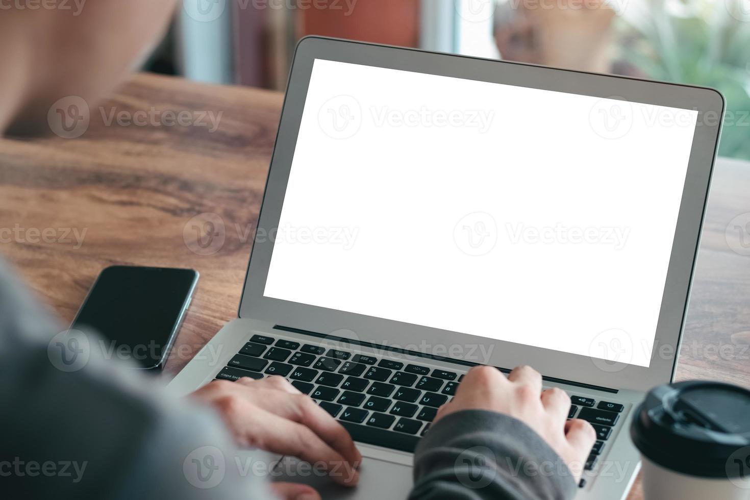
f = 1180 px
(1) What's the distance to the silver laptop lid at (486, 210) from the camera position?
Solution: The silver laptop lid at (486, 210) sits about 865 mm away.
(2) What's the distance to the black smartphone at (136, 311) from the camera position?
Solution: The black smartphone at (136, 311) sits about 927 mm away.
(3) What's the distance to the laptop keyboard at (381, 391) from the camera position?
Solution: The laptop keyboard at (381, 391) sits about 816 mm away.
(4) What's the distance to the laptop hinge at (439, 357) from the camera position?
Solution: The laptop hinge at (439, 357) sits about 856 mm away.
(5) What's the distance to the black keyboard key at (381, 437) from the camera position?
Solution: The black keyboard key at (381, 437) sits about 777 mm away.
